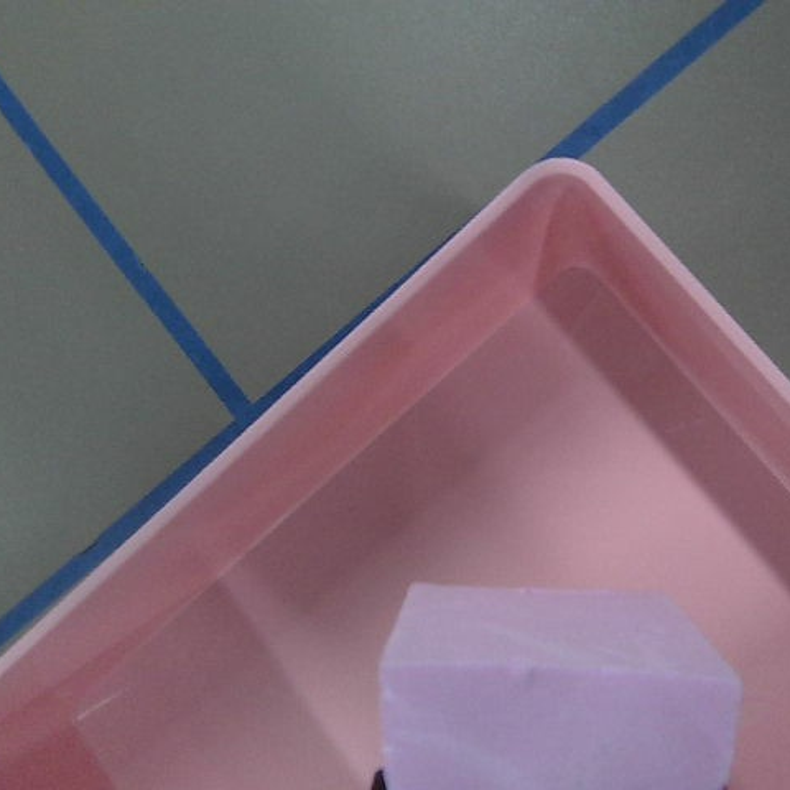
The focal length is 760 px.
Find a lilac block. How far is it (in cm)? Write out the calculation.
Position in the image: (519, 690)
Edges: (382, 687), (739, 687)
Size in pixels = 739 - 382 = 357 px
Actual size ≈ 4.9 cm
Distance from the camera = focal length · actual size / size in pixels = 760 · 4.9 / 357 = 10.4 cm
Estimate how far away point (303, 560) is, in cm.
31.6
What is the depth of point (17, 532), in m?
0.344
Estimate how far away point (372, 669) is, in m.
0.312
